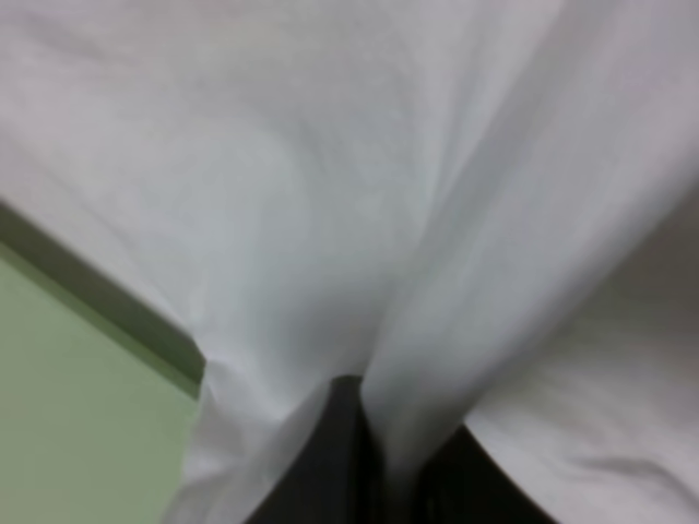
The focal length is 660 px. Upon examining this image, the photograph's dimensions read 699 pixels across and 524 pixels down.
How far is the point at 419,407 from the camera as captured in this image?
0.11 meters

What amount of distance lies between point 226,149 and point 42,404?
11.4 centimetres

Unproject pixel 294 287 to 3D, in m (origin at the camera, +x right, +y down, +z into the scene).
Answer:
(-0.018, 0.006, 0.190)

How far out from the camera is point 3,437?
235 mm

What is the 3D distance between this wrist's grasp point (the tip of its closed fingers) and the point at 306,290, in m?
0.07

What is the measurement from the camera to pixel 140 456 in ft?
0.72

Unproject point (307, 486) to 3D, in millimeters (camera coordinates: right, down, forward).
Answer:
(-6, 29, 87)

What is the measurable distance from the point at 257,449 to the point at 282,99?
0.334 ft

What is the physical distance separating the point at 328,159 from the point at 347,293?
0.124 ft

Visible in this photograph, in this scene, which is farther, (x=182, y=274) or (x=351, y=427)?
(x=182, y=274)

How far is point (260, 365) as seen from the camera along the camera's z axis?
19.5 centimetres

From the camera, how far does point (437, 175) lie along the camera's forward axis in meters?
0.18

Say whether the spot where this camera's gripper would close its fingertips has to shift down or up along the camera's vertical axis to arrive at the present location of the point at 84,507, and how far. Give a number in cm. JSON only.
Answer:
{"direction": "down", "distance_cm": 5.3}

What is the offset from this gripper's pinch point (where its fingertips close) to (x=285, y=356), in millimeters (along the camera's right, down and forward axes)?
(-24, -4, 69)

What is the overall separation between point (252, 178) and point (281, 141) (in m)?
0.01

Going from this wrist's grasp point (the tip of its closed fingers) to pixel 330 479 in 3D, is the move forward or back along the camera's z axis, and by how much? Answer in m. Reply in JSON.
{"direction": "back", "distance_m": 0.036}

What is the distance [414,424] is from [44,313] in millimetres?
164

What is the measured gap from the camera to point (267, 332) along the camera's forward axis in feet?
0.63

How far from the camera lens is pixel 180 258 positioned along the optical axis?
0.20 m

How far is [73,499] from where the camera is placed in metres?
0.23

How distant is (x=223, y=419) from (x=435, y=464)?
0.390ft

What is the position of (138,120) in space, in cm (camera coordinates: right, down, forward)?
(-6.3, -4.2, 19.3)

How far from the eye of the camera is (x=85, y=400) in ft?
0.73

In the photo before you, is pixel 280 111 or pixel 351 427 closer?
pixel 351 427

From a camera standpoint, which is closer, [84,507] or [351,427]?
[351,427]
